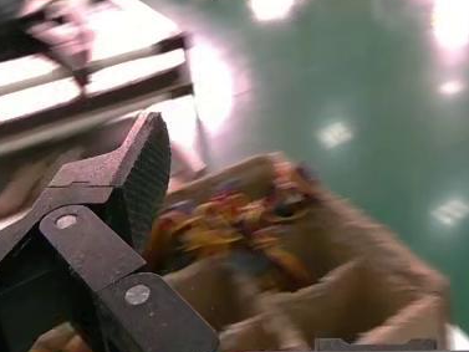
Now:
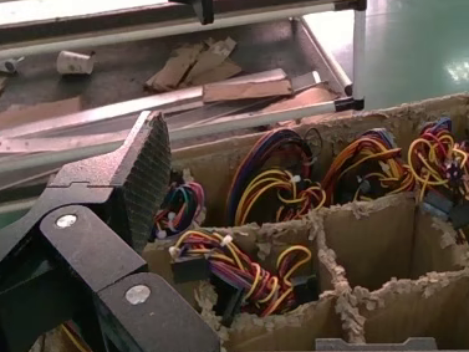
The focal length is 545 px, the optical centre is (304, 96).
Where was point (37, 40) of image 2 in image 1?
out of view
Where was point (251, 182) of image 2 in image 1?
hidden
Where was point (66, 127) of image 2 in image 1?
out of view
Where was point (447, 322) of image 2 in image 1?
out of view
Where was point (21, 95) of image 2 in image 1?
out of view
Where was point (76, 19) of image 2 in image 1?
out of view
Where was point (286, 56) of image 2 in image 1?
hidden
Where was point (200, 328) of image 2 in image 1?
on the gripper
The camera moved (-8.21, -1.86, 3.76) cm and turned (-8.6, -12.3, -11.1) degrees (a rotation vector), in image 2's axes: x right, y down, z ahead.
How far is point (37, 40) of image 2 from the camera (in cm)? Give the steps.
In image 1: out of view, so can't triangulate
Depth by eye ≈ 105.8 cm
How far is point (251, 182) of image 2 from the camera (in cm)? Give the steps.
In image 1: hidden, so can't triangulate
Depth by eye ≈ 46.0 cm
